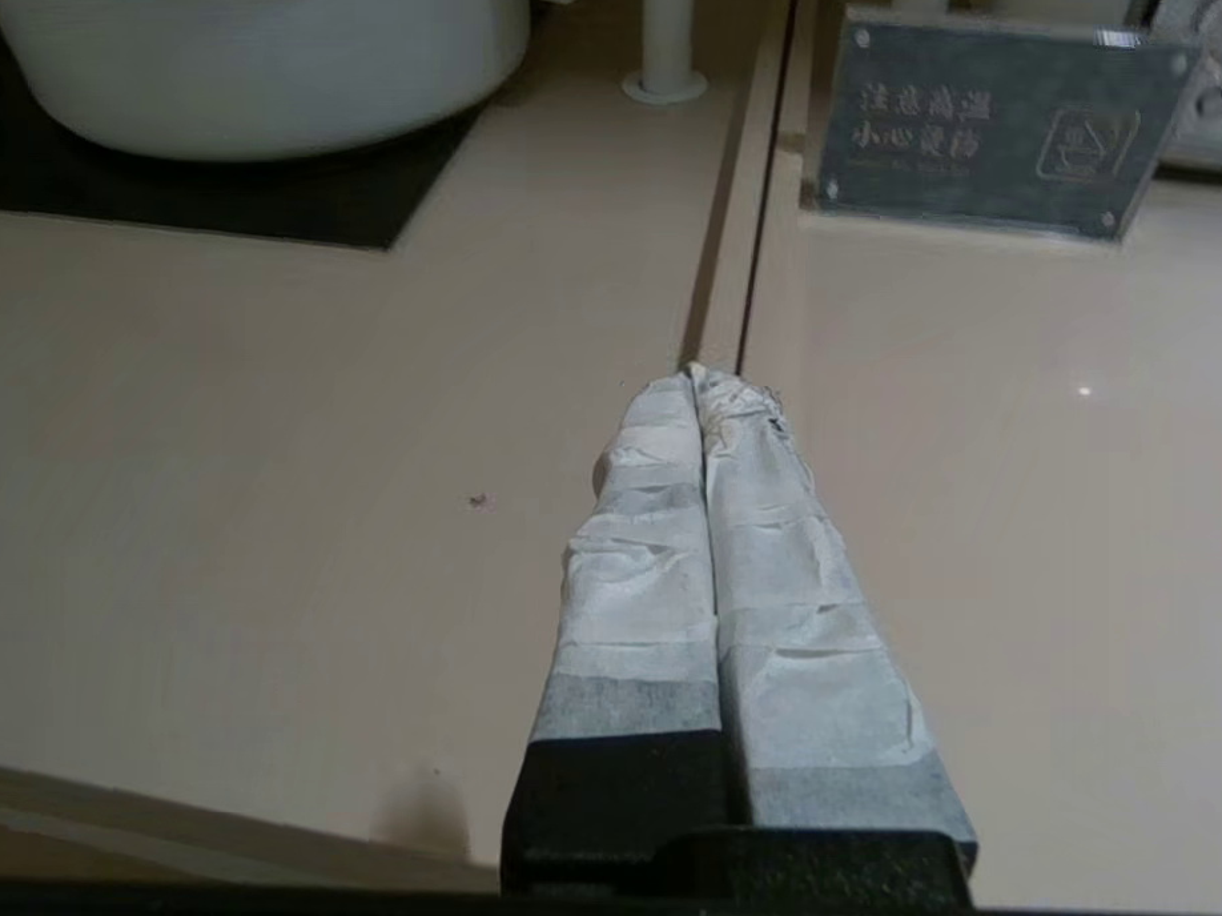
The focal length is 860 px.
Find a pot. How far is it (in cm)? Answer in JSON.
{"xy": [230, 61], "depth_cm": 43.3}
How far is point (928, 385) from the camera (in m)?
0.37
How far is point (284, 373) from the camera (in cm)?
37.9
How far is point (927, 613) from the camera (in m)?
0.29
